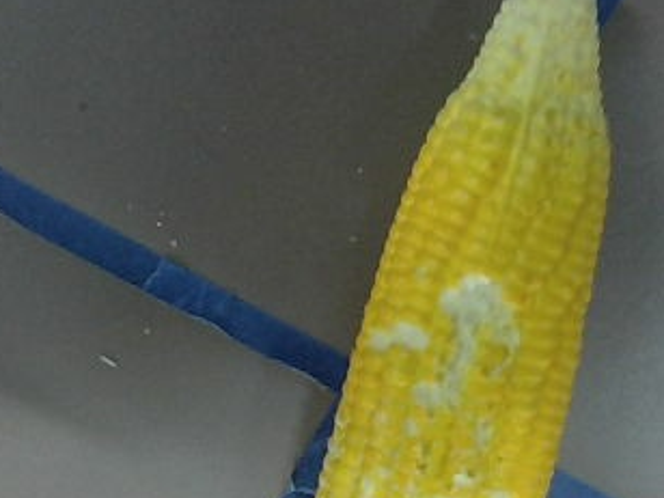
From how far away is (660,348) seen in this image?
250 mm

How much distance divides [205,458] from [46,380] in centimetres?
4.4

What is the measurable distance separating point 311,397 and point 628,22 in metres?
0.117

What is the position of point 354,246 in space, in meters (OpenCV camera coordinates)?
(0.005, 0.000, 0.244)

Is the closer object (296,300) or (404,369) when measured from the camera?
(404,369)

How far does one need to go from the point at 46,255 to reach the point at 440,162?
99mm

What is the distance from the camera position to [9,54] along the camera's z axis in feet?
0.775

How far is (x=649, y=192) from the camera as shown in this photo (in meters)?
0.244

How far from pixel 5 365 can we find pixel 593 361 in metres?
0.147

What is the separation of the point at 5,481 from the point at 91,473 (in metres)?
0.022

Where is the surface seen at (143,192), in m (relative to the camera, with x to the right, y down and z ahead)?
(-0.045, -0.013, 0.241)

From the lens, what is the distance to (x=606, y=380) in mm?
251

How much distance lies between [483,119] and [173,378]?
0.330 feet

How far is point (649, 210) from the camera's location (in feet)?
0.801

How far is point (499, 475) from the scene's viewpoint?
204mm

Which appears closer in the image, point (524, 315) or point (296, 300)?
point (524, 315)

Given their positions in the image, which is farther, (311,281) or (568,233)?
(311,281)

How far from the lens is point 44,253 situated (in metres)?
0.243

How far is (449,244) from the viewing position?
0.670 ft

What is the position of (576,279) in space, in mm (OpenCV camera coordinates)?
(51, 6, 207)

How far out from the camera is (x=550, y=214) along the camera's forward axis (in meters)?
0.201
